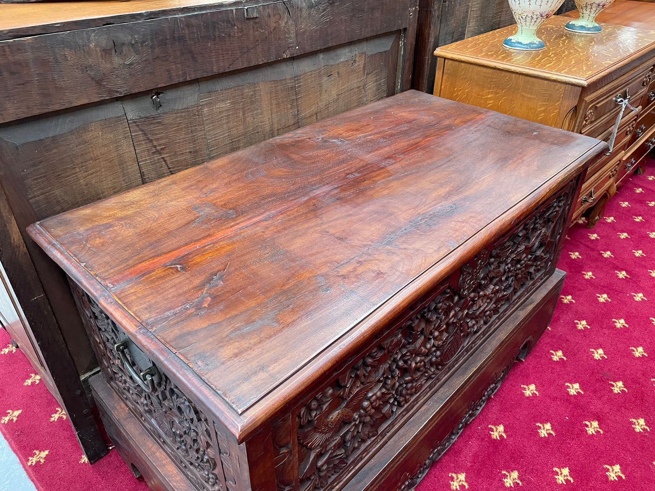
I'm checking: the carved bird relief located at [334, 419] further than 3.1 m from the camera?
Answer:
No.
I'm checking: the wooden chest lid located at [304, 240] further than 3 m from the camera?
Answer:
No.
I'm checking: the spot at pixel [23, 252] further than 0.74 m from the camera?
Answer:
Yes.
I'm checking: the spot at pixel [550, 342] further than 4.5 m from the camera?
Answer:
No.
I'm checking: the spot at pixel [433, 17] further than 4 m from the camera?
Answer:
No.
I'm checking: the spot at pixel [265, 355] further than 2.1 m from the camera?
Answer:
No.
